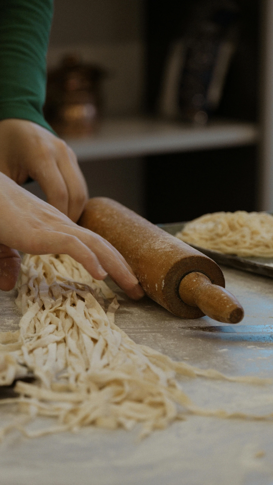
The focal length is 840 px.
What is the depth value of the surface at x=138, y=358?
The surface at x=138, y=358 appears at a camera distance of 30.3 inches.
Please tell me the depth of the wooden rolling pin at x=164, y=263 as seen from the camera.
From the lens, the wooden rolling pin at x=164, y=263 is about 34.3 inches away.
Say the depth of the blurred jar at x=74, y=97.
From where the picture was taken, the blurred jar at x=74, y=97 is about 73.8 inches away.
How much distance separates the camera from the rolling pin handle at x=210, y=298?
In camera coordinates, the rolling pin handle at x=210, y=298 has a depth of 32.2 inches.
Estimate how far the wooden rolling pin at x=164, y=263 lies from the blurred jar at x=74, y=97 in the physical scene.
The vector from the blurred jar at x=74, y=97 to the wooden rolling pin at x=164, y=263 has a length of 42.2 inches.
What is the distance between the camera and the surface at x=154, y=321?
The camera depth at the surface at x=154, y=321 is 34.1 inches.
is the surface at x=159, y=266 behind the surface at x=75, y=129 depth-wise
no
